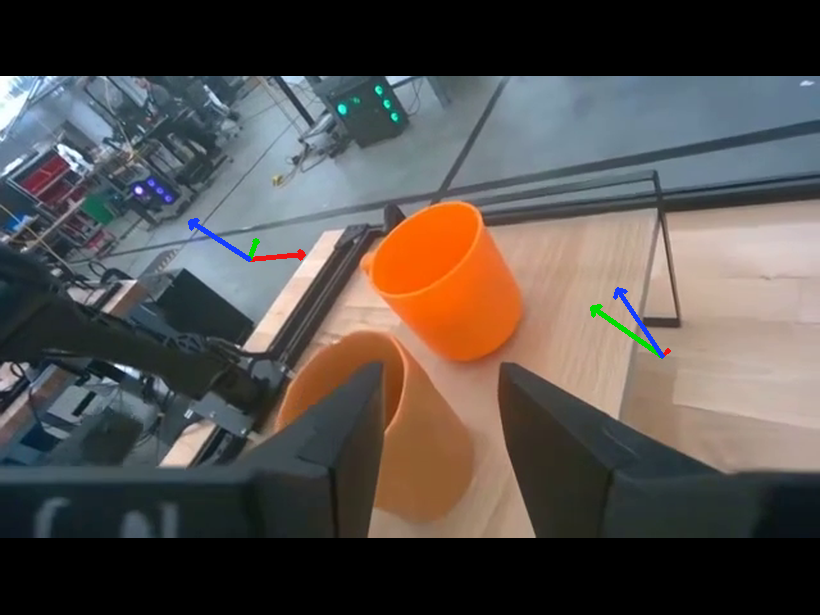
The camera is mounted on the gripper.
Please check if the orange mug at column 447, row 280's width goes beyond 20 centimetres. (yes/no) No
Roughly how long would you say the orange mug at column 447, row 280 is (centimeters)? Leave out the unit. 12
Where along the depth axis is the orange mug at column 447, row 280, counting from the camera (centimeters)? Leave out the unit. 26
